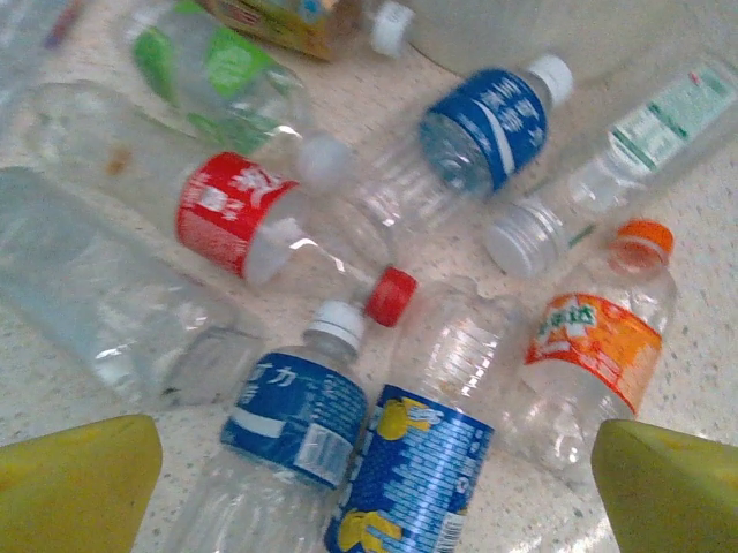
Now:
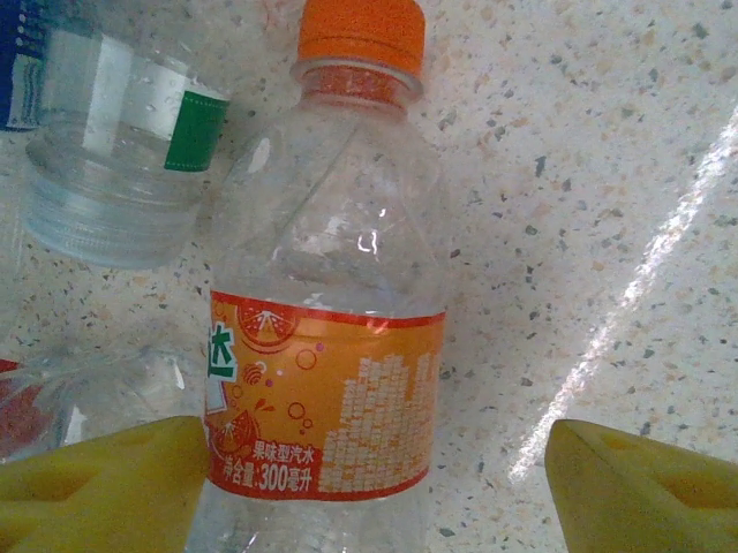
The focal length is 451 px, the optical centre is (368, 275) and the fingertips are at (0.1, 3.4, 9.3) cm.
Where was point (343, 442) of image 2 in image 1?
[630, 373]
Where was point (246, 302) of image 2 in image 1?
[605, 301]
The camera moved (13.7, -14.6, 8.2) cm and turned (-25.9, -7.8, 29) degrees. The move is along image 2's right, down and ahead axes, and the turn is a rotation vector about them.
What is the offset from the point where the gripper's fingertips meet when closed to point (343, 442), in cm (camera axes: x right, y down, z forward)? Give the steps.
Match in image 1: (630, 373)
Lens distortion: small
Corrected for the turn = (630, 373) rotated by (25.9, 7.8, -29) degrees = (705, -12)
Disparity in y = -12 − 442 = -454 px
Pixels from centre = -12 − 275 = -287 px
Depth = (focal length × move down − pixels from centre × move ahead) ÷ disparity = (451 × (-14.6) − (-287) × 8.2) ÷ (-454) = (-6584.6 − (-2353.4)) ÷ (-454) = -4231.2 ÷ (-454) = 9.3 cm
Right of the camera = (x − centre x) × depth ÷ focal length = (343 − 368) × 9.3 ÷ 451 = -0.5 cm
Down from the camera = (y − centre y) × depth ÷ focal length = (442 − 275) × 9.3 ÷ 451 = 3.4 cm
Offset = (right, down, depth) − fingertips = (-0.5, 3.4, 9.3) − (0.1, 3.4, 9.3) = (-0.6, 0.0, 0.0) cm
Between the fingers? yes
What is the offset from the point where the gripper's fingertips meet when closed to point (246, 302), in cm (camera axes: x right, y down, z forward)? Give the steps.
Match in image 1: (605, 301)
Lens distortion: small
Corrected for the turn = (605, 301) rotated by (25.9, 7.8, -29) degrees = (653, -87)
Disparity in x = 653 − 246 = 407 px
Pixels from centre = 653 − 368 = 285 px
Depth = (focal length × move right − pixels from centre × move ahead) ÷ disparity = (451 × 13.7 − 285 × 8.2) ÷ 407 = (6178.7 − 2337) ÷ 407 = 3841.7 ÷ 407 = 9.4 cm
Right of the camera = (x − centre x) × depth ÷ focal length = (246 − 368) × 9.4 ÷ 451 = -2.5 cm
Down from the camera = (y − centre y) × depth ÷ focal length = (302 − 275) × 9.4 ÷ 451 = 0.6 cm
Offset = (right, down, depth) − fingertips = (-2.5, 0.6, 9.4) − (0.1, 3.4, 9.3) = (-2.6, -2.8, 0.1) cm
Between the fingers? no
